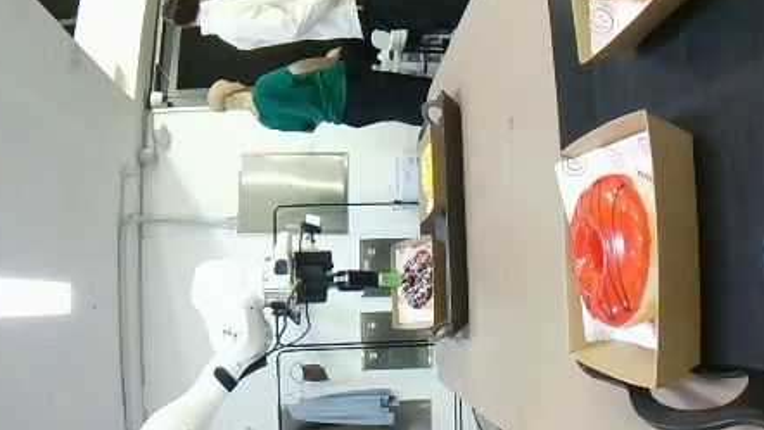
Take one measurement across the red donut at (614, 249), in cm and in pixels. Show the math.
Physical size ~ 8.6 cm
Opposite edges: (613, 175), (613, 325)
Size in the image = 325 - 175 = 150 px
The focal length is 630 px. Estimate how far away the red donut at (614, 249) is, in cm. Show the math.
Distance from the camera = focal length * physical size / size in the image = 630 * 8.6 / 150 = 36.1 cm
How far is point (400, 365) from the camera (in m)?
4.258
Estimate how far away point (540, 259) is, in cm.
58.7
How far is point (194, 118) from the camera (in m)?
4.216
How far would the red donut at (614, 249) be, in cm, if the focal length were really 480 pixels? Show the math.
Distance from the camera = focal length * physical size / size in the image = 480 * 8.6 / 150 = 27.5 cm
